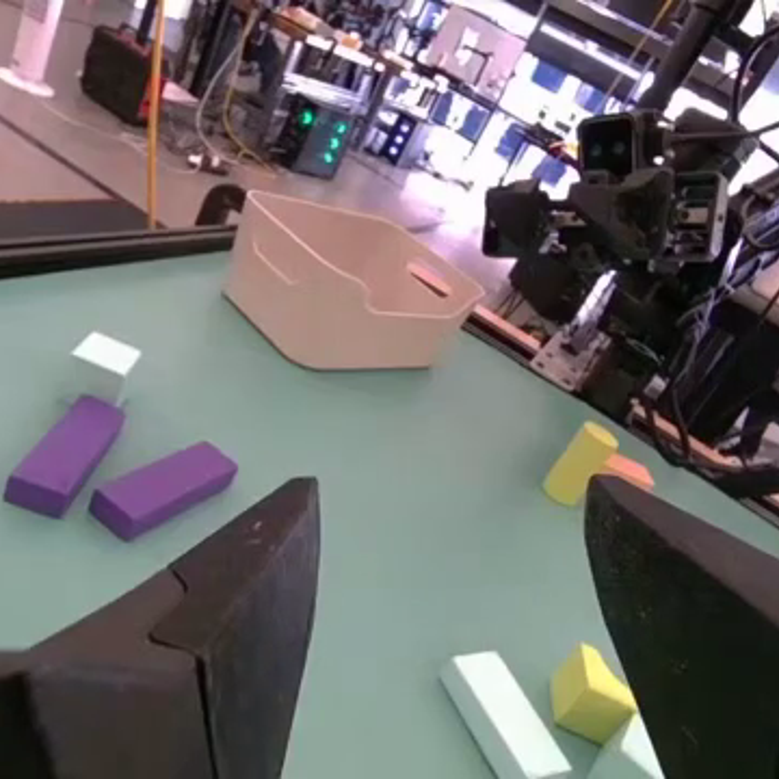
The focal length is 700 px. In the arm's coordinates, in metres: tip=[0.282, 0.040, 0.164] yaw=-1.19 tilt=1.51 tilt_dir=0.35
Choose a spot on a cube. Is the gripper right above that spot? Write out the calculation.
Cube: at (596, 704)
Spot straight below the gripper: below the picture
Error right in the picture ≈ 0.166 m
Error up in the picture ≈ 0.143 m
Picture right, in the arm's axes = (cos(yaw), sin(yaw)) = (cos(-1.19), sin(-1.19)) = (0.372, -0.928)
Picture up, in the arm's axes = (-sin(yaw), cos(yaw)) = (0.928, 0.372)
Move = error right × picture right + error up × picture up = 0.166 × (0.372, -0.928) + 0.143 × (0.928, 0.372) = (0.194, -0.101) m
Target = tip + move = (0.282, 0.040) + (0.194, -0.101) = (0.476, -0.061) m
Length of the move = √(0.194² + (-0.101)²) = 0.219 m
Lined up (within 0.02 m)? 0.219 ≥ 0.02, so no
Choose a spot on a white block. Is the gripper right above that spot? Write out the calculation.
White block: at (513, 736)
Spot straight below the gripper: below the picture
Error right in the picture ≈ 0.121 m
Error up in the picture ≈ 0.114 m
Picture right, in the arm's axes = (cos(yaw), sin(yaw)) = (cos(-1.19), sin(-1.19)) = (0.372, -0.928)
Picture up, in the arm's axes = (-sin(yaw), cos(yaw)) = (0.928, 0.372)
Move = error right × picture right + error up × picture up = 0.121 × (0.372, -0.928) + 0.114 × (0.928, 0.372) = (0.151, -0.070) m
Target = tip + move = (0.282, 0.040) + (0.151, -0.070) = (0.433, -0.030) m
Length of the move = √(0.151² + (-0.070)²) = 0.166 m
Lined up (within 0.02 m)? 0.166 ≥ 0.02, so no
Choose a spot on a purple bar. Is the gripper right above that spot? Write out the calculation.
Purple bar: at (46, 479)
Spot straight below the gripper: below the picture
Error right in the picture ≈ -0.096 m
Error up in the picture ≈ 0.159 m
Picture right, in the arm's axes = (cos(yaw), sin(yaw)) = (cos(-1.19), sin(-1.19)) = (0.372, -0.928)
Picture up, in the arm's axes = (-sin(yaw), cos(yaw)) = (0.928, 0.372)
Move = error right × picture right + error up × picture up = -0.096 × (0.372, -0.928) + 0.159 × (0.928, 0.372) = (0.112, 0.148) m
Target = tip + move = (0.282, 0.040) + (0.112, 0.148) = (0.394, 0.188) m
Length of the move = √(0.112² + 0.148²) = 0.186 m
Lined up (within 0.02 m)? 0.186 ≥ 0.02, so no
